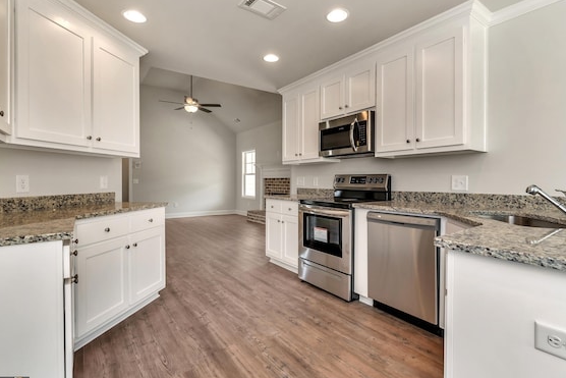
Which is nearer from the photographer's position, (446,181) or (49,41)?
(49,41)

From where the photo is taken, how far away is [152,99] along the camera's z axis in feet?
24.8

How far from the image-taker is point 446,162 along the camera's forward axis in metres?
2.43

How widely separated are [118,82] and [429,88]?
2.73m

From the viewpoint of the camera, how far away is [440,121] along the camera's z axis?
2.18 metres

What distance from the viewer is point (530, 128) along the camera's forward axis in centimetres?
198

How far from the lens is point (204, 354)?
1.83m

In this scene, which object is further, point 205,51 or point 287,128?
point 287,128

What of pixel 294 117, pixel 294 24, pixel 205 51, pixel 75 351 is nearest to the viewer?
pixel 75 351

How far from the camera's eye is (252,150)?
8.57 metres

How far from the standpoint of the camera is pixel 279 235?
11.5 ft

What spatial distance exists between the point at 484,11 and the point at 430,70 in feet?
1.82

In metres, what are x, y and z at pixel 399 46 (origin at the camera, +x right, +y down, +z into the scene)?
(1.08, -1.32, 2.43)

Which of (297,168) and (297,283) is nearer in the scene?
(297,283)

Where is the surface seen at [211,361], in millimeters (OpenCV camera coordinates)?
(-451, 1088, 1759)

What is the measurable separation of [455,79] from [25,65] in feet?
9.98

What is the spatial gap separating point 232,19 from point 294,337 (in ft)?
8.43

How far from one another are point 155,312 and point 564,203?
3264 mm

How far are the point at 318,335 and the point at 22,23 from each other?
289cm

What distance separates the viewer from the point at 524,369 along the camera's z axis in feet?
2.40

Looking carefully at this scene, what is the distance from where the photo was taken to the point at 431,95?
2.22 meters

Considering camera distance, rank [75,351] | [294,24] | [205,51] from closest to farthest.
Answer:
1. [75,351]
2. [294,24]
3. [205,51]

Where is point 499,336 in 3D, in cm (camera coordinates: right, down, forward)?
(63, 43, 78)
